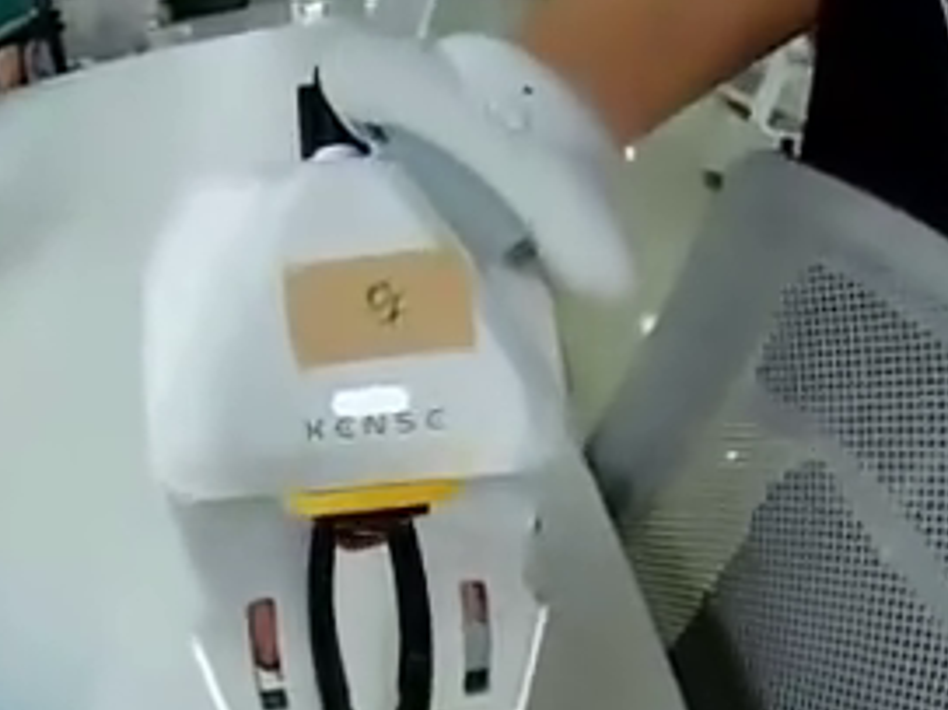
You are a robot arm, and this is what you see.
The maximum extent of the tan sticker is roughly 0.029 metres.
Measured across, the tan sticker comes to 0.016 metres.
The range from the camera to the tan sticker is 0.116 metres.
